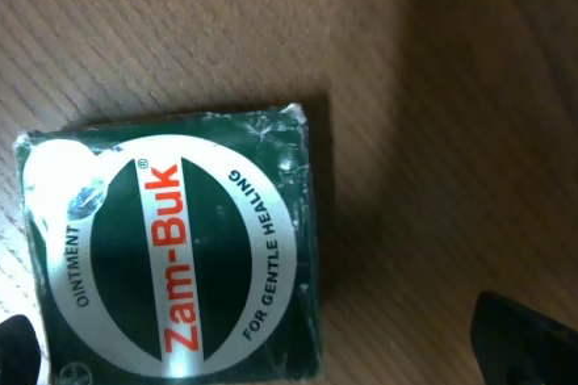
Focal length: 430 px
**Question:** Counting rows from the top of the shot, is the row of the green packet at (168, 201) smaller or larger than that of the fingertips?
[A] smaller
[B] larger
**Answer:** [A]

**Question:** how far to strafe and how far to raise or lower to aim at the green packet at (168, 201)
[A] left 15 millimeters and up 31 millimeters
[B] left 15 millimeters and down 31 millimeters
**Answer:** [A]

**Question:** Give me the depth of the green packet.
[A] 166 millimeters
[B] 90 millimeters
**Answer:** [B]

